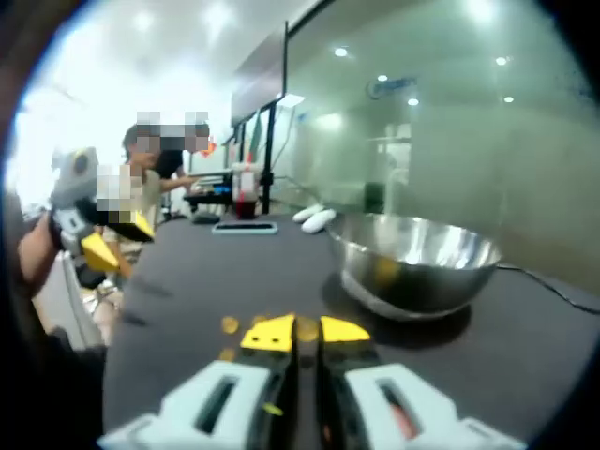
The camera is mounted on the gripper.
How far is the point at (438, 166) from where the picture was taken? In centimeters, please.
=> 49.3 centimeters.
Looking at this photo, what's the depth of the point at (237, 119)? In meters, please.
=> 0.937 meters.
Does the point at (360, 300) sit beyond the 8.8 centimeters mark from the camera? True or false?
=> True.
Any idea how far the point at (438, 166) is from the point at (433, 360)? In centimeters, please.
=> 56.4 centimeters.
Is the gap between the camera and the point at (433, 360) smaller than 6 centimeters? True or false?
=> False.
